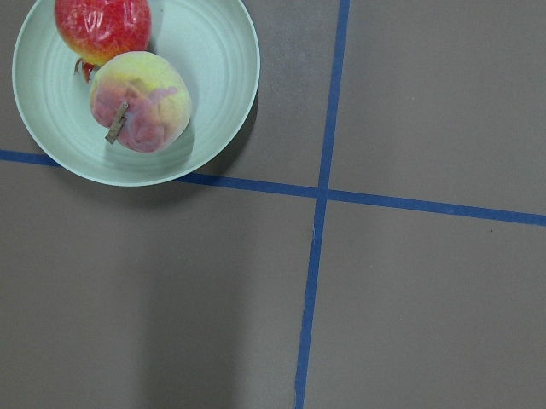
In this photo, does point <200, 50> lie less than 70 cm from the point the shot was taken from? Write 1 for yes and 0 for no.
1
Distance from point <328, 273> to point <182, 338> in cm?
approx. 15.3 cm
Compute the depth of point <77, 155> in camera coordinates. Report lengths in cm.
approx. 37.2 cm
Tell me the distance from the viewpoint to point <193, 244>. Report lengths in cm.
approx. 38.4 cm
